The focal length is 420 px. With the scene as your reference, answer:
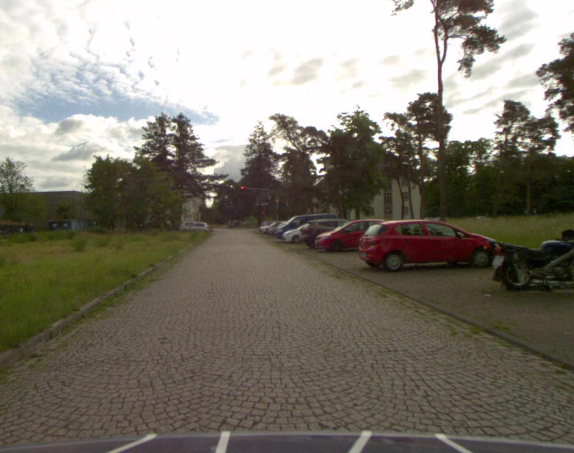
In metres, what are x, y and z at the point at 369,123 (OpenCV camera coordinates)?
(11.87, -15.71, 66.16)

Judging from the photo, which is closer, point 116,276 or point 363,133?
point 116,276

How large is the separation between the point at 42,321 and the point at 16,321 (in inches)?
17.3

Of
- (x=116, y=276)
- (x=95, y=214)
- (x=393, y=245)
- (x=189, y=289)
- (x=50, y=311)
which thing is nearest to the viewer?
(x=50, y=311)

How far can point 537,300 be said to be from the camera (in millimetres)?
8907

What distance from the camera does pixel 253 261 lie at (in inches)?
665

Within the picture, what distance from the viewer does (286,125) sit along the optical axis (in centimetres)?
7106

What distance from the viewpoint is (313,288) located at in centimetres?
1031

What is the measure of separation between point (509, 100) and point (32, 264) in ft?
280

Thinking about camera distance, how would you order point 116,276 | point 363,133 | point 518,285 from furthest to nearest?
point 363,133, point 116,276, point 518,285

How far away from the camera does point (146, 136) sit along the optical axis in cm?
6951

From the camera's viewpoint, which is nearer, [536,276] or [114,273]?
[536,276]

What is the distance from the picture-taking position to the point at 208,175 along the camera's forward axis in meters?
74.6

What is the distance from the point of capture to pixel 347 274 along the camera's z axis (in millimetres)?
13332

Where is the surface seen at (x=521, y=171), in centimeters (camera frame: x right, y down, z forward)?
(4067, -981, 8162)

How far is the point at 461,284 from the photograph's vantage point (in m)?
11.0

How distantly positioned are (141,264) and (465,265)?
33.5 ft

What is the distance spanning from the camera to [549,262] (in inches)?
350

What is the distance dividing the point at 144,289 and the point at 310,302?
4.81 meters

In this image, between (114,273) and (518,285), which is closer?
(518,285)

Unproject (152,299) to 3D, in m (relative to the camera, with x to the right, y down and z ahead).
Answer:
(-3.10, 1.65, 9.11)

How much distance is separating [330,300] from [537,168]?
77.3m

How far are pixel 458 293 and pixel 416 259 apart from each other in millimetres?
2688
